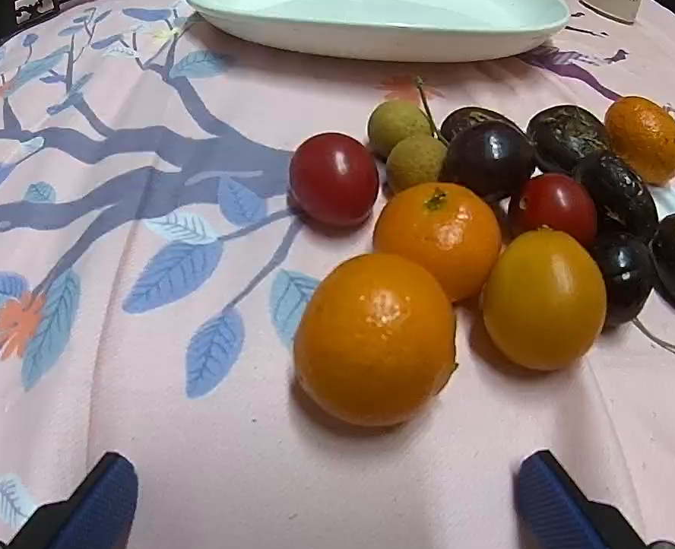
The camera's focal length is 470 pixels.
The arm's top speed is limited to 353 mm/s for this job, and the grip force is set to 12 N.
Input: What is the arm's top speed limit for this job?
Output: The arm's top speed limit is 353 mm/s.
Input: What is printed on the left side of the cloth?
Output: It is printed with dark branches and blue leaves.
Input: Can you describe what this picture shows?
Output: A gripper's two dark fingertips point toward a group of small orange, yellow, red, green and dark fruits on a pink patterned cloth, with a pale dish behind them.
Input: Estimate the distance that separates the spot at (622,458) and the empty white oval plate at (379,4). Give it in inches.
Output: Just about 12.4 inches.
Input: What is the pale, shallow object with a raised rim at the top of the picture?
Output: It is a plate or tray.
